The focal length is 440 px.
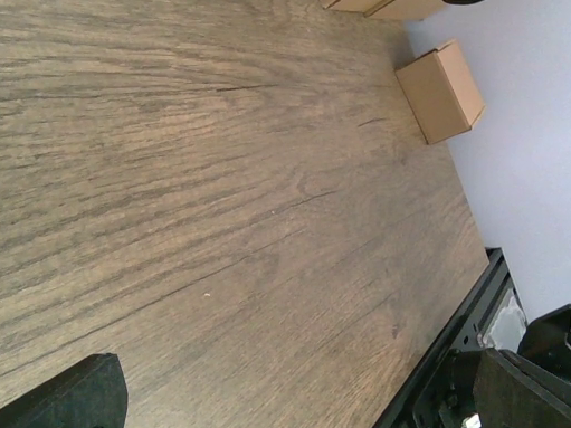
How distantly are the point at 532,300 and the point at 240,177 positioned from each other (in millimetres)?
605

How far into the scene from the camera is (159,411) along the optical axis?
9.35 inches

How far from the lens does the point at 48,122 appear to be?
23.6 cm

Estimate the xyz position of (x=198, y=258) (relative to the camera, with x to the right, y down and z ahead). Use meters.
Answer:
(-0.056, 0.029, 0.282)

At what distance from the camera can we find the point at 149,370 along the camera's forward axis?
24.0 centimetres

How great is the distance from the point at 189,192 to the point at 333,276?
15.1cm

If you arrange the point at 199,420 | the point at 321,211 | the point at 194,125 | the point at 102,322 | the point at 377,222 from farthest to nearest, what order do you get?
1. the point at 377,222
2. the point at 321,211
3. the point at 194,125
4. the point at 199,420
5. the point at 102,322

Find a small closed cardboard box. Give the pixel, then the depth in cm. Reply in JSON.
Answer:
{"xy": [441, 92], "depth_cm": 55.7}

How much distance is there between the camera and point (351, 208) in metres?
0.423

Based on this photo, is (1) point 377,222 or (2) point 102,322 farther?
(1) point 377,222

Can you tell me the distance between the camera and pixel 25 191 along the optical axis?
0.218 m

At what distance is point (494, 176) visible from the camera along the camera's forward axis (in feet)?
2.236

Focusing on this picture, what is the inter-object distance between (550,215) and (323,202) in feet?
1.486

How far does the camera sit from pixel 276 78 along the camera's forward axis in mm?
389

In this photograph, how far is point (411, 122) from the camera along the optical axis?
57.7cm

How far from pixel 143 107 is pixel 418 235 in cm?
34.9

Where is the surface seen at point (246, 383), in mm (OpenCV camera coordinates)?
(-25, 110, 283)

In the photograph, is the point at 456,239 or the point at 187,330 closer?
the point at 187,330
